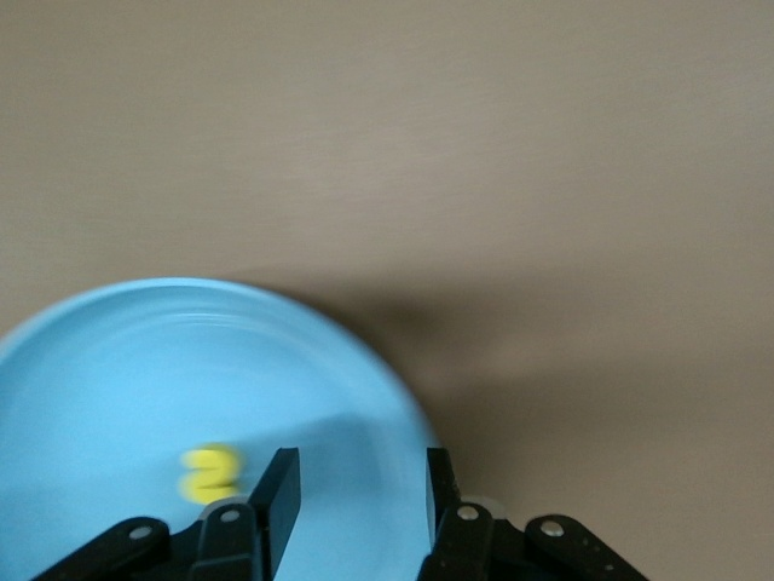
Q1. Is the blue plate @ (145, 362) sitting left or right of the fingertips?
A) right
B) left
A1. B)

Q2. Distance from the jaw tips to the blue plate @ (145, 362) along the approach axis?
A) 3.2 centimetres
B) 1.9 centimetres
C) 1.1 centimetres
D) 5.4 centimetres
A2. A)

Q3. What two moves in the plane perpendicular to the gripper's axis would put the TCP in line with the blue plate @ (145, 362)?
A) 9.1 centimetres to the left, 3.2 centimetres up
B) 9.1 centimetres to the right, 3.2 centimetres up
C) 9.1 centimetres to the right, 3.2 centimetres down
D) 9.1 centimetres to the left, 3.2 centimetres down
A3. A)

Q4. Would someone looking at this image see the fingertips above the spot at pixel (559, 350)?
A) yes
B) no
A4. B)

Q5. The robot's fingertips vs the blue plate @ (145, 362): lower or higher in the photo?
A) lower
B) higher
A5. A)

